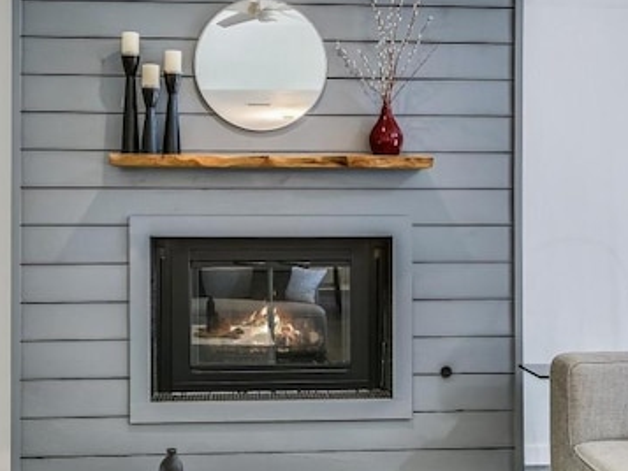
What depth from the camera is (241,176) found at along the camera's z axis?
136 inches

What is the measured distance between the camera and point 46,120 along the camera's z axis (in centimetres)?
340

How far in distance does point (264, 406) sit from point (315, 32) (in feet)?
5.36

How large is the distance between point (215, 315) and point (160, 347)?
0.89 ft

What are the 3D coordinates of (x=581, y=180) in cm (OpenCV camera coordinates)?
(128, -27, 388)

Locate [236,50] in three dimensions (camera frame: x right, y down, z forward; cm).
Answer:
(-33, -80, 345)

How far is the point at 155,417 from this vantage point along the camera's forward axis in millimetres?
3435

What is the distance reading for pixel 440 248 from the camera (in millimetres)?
3562

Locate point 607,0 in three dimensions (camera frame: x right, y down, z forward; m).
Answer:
(1.39, -1.11, 3.82)

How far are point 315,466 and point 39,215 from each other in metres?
1.60

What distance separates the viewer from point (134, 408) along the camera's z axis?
3.42 meters

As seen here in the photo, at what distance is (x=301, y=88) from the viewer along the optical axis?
3.47 meters

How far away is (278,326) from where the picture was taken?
3598mm

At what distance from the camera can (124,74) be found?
342cm

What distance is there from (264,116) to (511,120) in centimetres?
109

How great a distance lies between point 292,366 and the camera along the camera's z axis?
3.57m

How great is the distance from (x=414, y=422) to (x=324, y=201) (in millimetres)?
1044

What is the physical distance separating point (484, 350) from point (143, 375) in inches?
58.6
